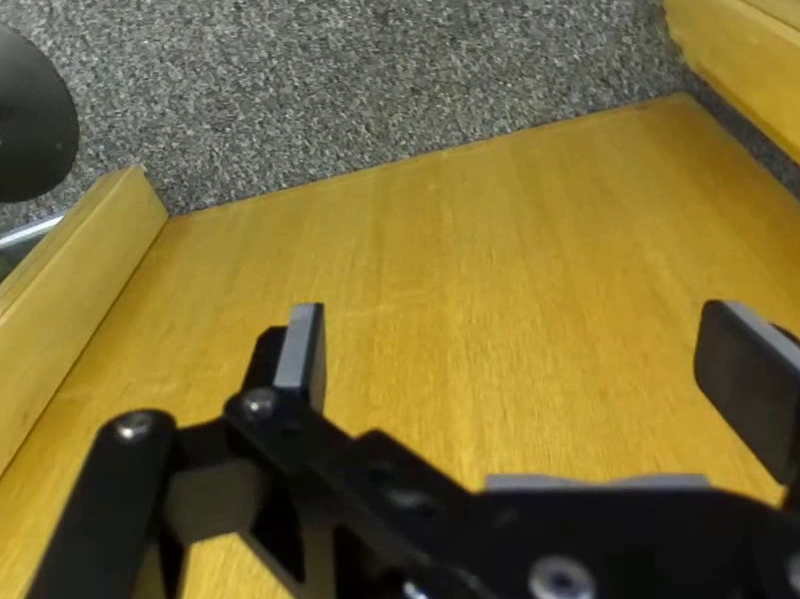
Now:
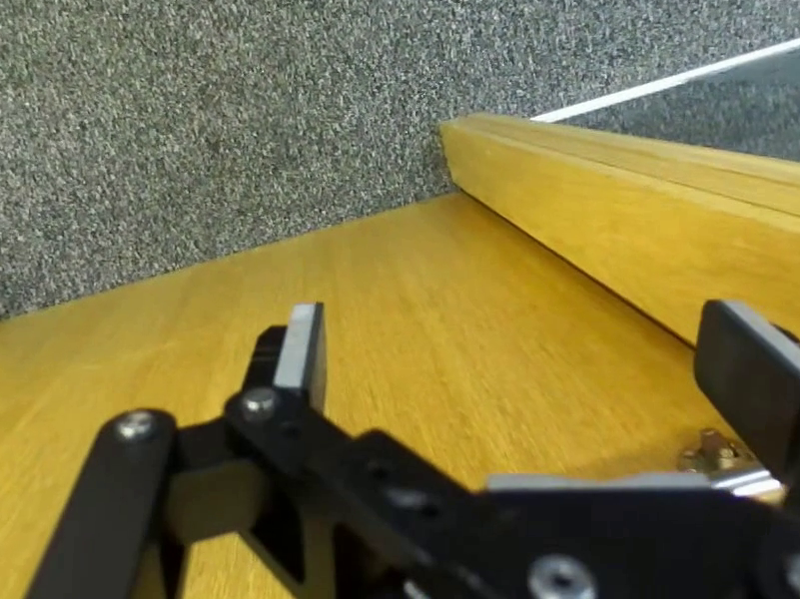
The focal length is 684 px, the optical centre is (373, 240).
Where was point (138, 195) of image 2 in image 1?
[303, 79]
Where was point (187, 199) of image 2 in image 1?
[355, 80]
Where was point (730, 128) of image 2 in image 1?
out of view
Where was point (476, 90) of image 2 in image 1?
out of view
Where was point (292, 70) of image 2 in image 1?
out of view
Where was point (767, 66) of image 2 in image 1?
out of view
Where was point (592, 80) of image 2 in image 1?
out of view
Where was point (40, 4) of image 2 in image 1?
out of view
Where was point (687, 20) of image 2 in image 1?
out of view
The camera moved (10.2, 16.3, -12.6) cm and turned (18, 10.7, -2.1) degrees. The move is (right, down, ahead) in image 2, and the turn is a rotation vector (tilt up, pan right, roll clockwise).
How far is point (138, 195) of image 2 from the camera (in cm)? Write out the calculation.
Match in image 1: (303, 79)
Lens distortion: small
Corrected for the turn = (303, 79) rotated by (-18, -10.7, 2.1) degrees = (174, 291)
Parallax in y = 291 - 195 = 96 px
Pixels from centre = 291 - 240 = 51 px
Depth = (focal length × move down - pixels from centre × move ahead) / parallax = (684 × 16.3 - 51 × (-12.6)) / 96 = (11149.2 - (-642.6)) / 96 = 11791.8 / 96 = 122.8 cm
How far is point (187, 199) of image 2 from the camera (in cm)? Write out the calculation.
Match in image 1: (355, 80)
Lens distortion: small
Corrected for the turn = (355, 80) rotated by (-18, -10.7, 2.1) degrees = (228, 294)
Parallax in y = 294 - 199 = 95 px
Pixels from centre = 294 - 240 = 54 px
Depth = (focal length × move down - pixels from centre × move ahead) / parallax = (684 × 16.3 - 54 × (-12.6)) / 95 = (11149.2 - (-680.4)) / 95 = 11829.6 / 95 = 124.5 cm
